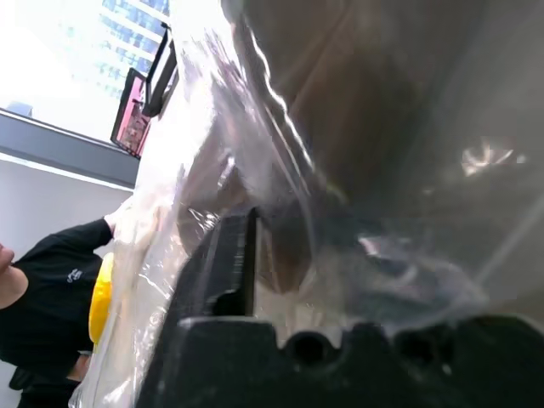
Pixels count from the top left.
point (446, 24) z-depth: 11 cm.
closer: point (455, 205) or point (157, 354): Point (157, 354).
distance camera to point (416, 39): 11 cm.
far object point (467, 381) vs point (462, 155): Point (462, 155).
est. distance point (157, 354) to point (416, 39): 12 cm.
